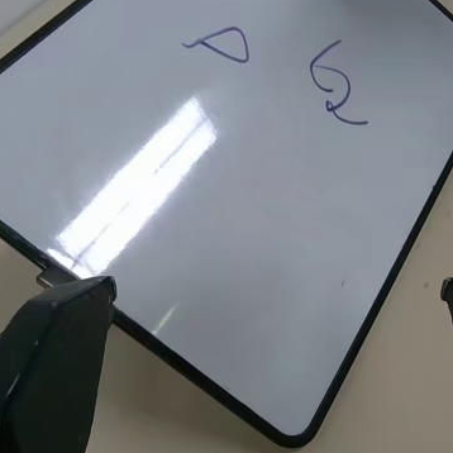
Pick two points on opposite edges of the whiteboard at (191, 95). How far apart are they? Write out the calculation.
Real size ≈ 19.7 cm
Edge pixels: (72, 6), (404, 255)
Size in pixels = sqrt((404 - 72)^2 + (255 - 6)^2) = 415 px
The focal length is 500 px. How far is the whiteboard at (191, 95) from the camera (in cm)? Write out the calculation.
Distance from the camera = focal length * real size / size in pixels = 500 * 19.7 / 415 = 23.7 cm
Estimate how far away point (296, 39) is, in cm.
26.5
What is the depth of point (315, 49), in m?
0.27
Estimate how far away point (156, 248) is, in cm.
20.7
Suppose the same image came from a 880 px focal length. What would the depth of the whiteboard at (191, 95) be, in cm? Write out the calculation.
Distance from the camera = focal length * real size / size in pixels = 880 * 19.7 / 415 = 41.8 cm
